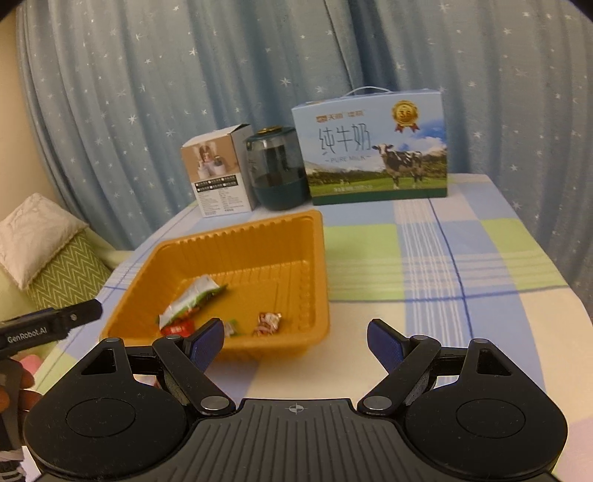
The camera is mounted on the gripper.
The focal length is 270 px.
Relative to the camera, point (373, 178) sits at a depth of 49.5 centimetres.
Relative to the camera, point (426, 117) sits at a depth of 39.9 centimetres.
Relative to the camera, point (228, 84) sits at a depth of 64.1 centimetres.
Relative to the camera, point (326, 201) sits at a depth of 54.6 centimetres.
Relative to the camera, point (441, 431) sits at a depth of 4.3 centimetres.
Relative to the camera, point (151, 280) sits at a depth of 37.5 centimetres.
